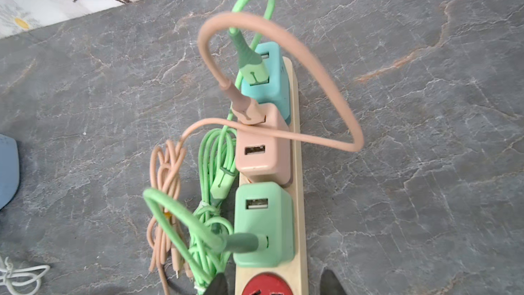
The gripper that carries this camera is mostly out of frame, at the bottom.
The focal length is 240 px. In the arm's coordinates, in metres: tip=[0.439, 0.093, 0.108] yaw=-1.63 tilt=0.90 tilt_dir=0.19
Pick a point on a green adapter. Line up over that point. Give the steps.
Green adapter: at (262, 200)
Going straight down, the gripper lands at: (299, 277)
Offset right in the image ≈ -0.016 m
Offset up in the image ≈ 0.040 m
Image right, in the arm's axes = (cos(yaw), sin(yaw)) = (cos(-1.63), sin(-1.63)) = (-0.059, -0.998)
Image up, in the arm's axes = (-sin(yaw), cos(yaw)) = (0.998, -0.059)
Move = offset right × image right + offset up × image up = -0.016 × (-0.059, -0.998) + 0.040 × (0.998, -0.059) = (0.041, 0.014) m
Goal = tip + move = (0.439, 0.093) + (0.041, 0.014) = (0.480, 0.107) m
Length of the move = √(0.041² + 0.014²) = 0.043 m
Lined up to begin with (within 0.02 m)? 0.043 ≥ 0.02, so no
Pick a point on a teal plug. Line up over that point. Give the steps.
Teal plug: at (272, 91)
Going straight down, the gripper lands at: (299, 277)
Offset right in the image ≈ -0.005 m
Offset up in the image ≈ 0.099 m
Image right, in the arm's axes = (cos(yaw), sin(yaw)) = (cos(-1.63), sin(-1.63)) = (-0.059, -0.998)
Image up, in the arm's axes = (-sin(yaw), cos(yaw)) = (0.998, -0.059)
Move = offset right × image right + offset up × image up = -0.005 × (-0.059, -0.998) + 0.099 × (0.998, -0.059) = (0.099, -0.001) m
Goal = tip + move = (0.439, 0.093) + (0.099, -0.001) = (0.538, 0.092) m
Length of the move = √(0.099² + (-0.001)²) = 0.099 m
Lined up to begin with (within 0.02 m)? 0.099 ≥ 0.02, so no
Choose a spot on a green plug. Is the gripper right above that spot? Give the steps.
Green plug: at (253, 69)
Going straight down, the gripper lands at: (299, 277)
Offset right in the image ≈ -0.012 m
Offset up in the image ≈ 0.105 m
Image right, in the arm's axes = (cos(yaw), sin(yaw)) = (cos(-1.63), sin(-1.63)) = (-0.059, -0.998)
Image up, in the arm's axes = (-sin(yaw), cos(yaw)) = (0.998, -0.059)
Move = offset right × image right + offset up × image up = -0.012 × (-0.059, -0.998) + 0.105 × (0.998, -0.059) = (0.105, 0.006) m
Goal = tip + move = (0.439, 0.093) + (0.105, 0.006) = (0.544, 0.099) m
Length of the move = √(0.105² + 0.006²) = 0.105 m
Lined up (within 0.02 m)? 0.105 ≥ 0.02, so no
